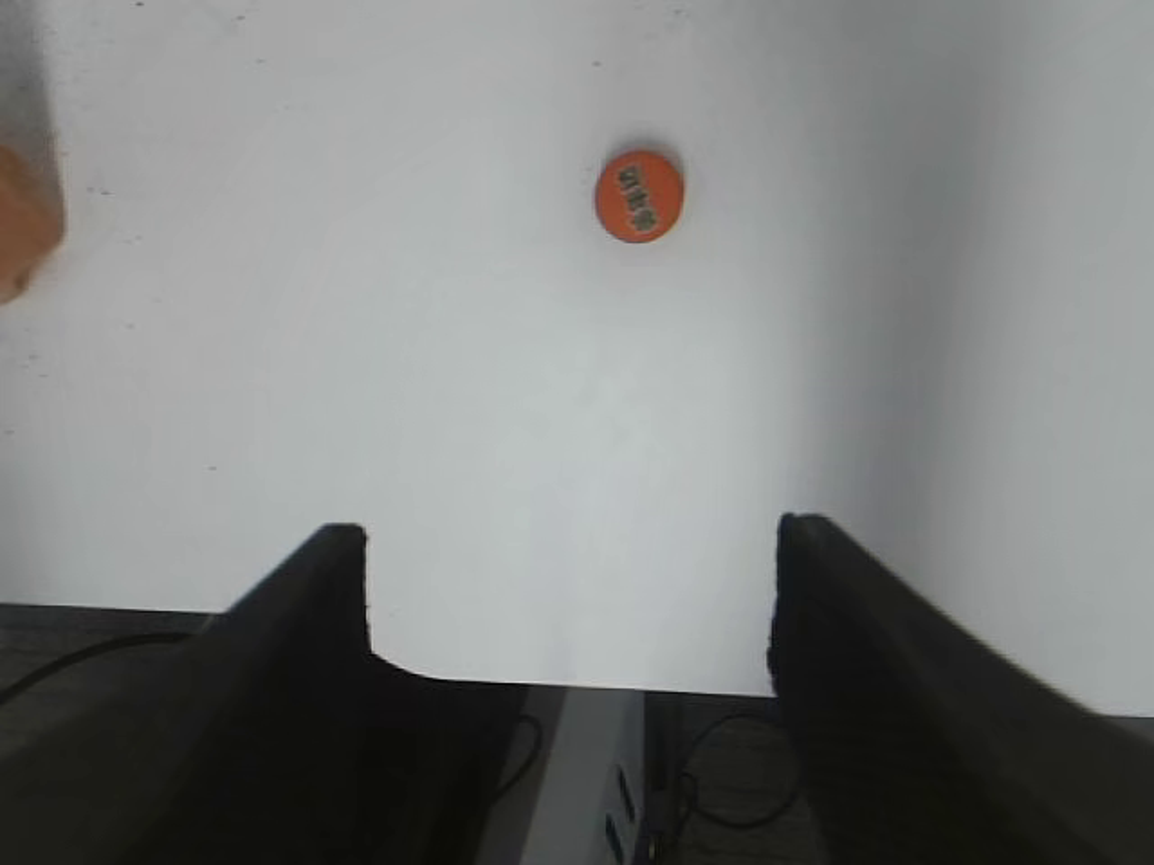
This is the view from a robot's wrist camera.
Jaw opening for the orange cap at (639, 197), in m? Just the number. 0.027
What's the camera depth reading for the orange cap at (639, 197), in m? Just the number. 0.274
